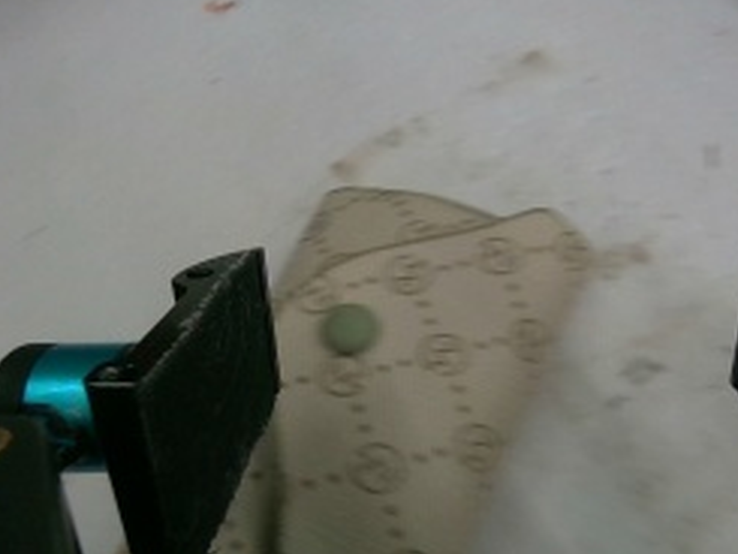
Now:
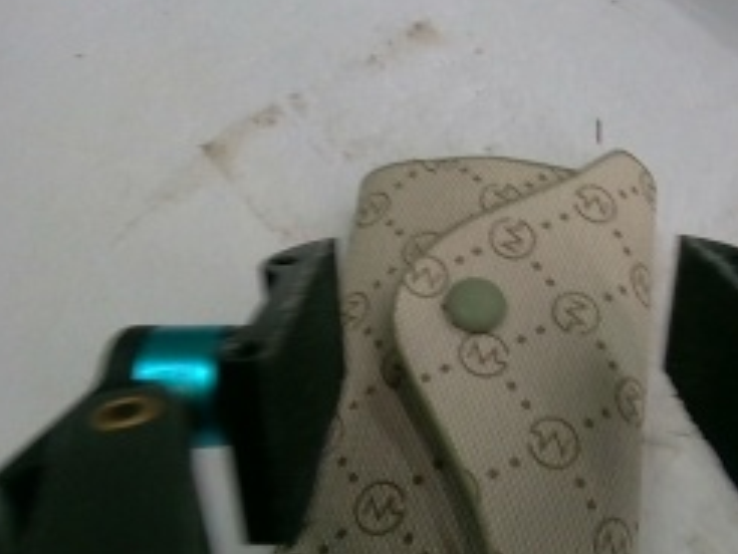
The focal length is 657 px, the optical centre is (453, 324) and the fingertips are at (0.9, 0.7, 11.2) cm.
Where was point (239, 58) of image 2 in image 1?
[363, 84]
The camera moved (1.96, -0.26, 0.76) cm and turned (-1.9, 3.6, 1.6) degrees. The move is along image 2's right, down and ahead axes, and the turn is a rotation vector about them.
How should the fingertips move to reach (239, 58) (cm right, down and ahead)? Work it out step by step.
Same point in image 1: (363, 84)
Lens distortion: small
Corrected for the turn = (363, 84) rotated by (1.9, -3.6, -1.6) degrees = (312, 59)
Disparity in x = 312 − 239 = 73 px
Pixels from centre = 312 − 453 = -141 px
Depth = (focal length × move right − pixels from centre × move ahead) ÷ disparity = (657 × 1.96 − (-141) × 0.76) ÷ 73 = (1287.72 − (-107.16)) ÷ 73 = 1394.88 ÷ 73 = 19.1 cm
Right of the camera = (x − centre x) × depth ÷ focal length = (239 − 453) × 19.1 ÷ 657 = -6.2 cm
Down from the camera = (y − centre y) × depth ÷ focal length = (58 − 324) × 19.1 ÷ 657 = -7.7 cm
Offset = (right, down, depth) − fingertips = (-6.2, -7.7, 19.1) − (0.9, 0.7, 11.2) = (-7.1, -8.4, 7.9) cm
Between the fingers? no
